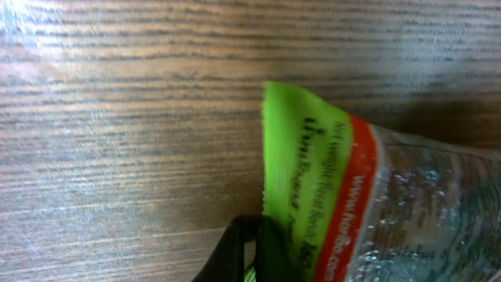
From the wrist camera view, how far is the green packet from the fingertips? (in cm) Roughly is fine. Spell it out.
Five centimetres
